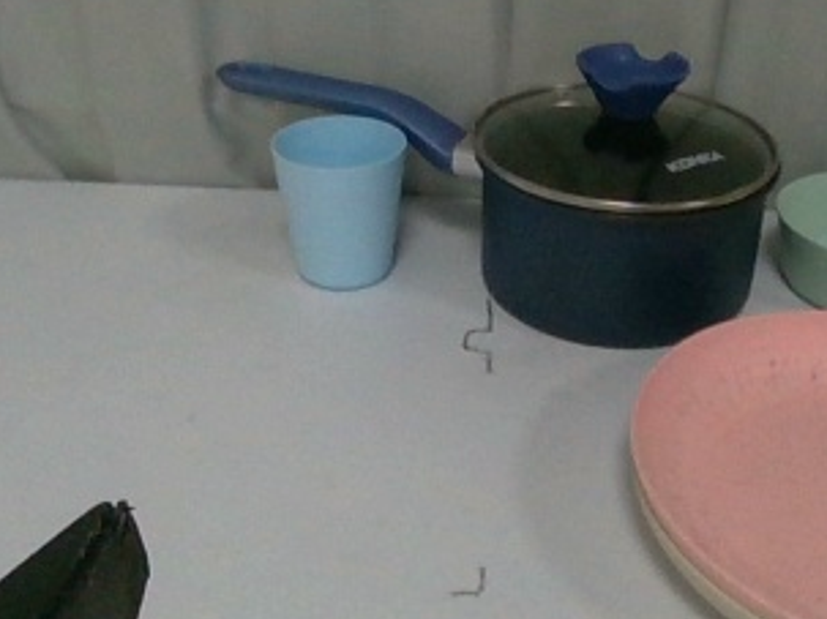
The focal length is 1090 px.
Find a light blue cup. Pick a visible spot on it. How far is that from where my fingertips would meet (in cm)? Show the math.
Where the fingertips would meet: at (558, 515), depth: about 10.2 cm
Light blue cup: at (345, 230), depth: about 60.8 cm
Forward = object depth - fingertip depth = 60.8 - 10.2 = 50.6 cm
Right of the fingertips: about -7.4 cm
Down from the fingertips: about -5.2 cm
Distance = sqrt(forward^2 + right^2 + down^2) = sqrt(50.6^2 + (-7.4)^2 + (-5.2)^2) = 51.4 cm
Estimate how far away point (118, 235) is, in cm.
69.2
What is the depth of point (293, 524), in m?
0.466
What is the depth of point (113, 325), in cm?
60.3
